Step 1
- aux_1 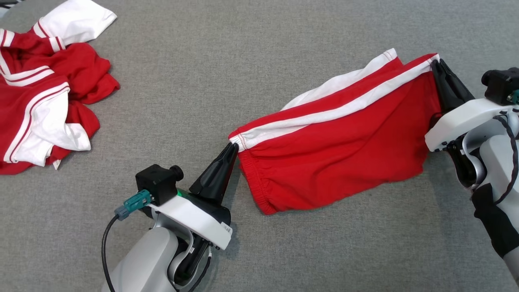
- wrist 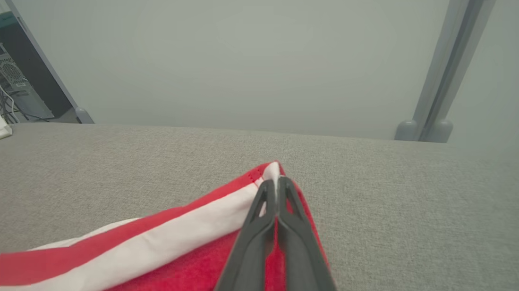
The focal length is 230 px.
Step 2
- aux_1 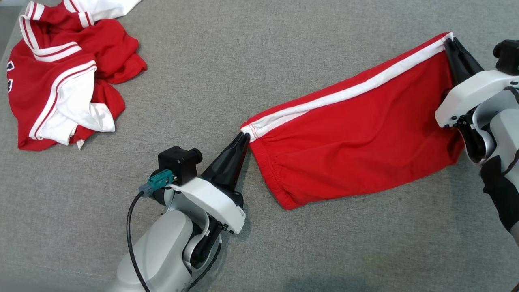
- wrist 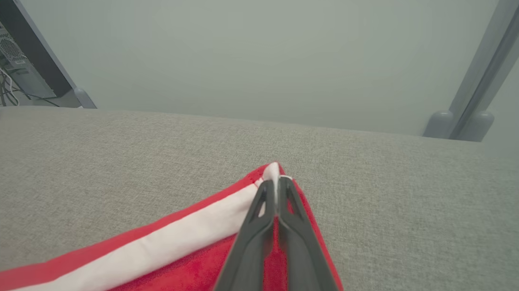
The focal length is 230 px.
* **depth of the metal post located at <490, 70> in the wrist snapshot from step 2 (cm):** 35.7
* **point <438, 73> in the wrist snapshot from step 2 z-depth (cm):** 38.4
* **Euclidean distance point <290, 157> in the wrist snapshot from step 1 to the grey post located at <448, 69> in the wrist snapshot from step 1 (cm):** 39.0
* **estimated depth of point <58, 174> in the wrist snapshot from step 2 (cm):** 20.4
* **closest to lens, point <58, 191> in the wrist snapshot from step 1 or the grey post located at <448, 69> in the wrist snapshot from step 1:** point <58, 191> in the wrist snapshot from step 1
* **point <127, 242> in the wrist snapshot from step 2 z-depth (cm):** 13.9
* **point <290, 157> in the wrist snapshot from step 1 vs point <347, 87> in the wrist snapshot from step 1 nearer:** point <290, 157> in the wrist snapshot from step 1
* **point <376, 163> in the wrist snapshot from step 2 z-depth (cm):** 17.2
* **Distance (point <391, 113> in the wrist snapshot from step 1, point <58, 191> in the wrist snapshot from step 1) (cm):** 54.9
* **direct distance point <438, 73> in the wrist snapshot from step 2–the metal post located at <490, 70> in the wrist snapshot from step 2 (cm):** 7.6
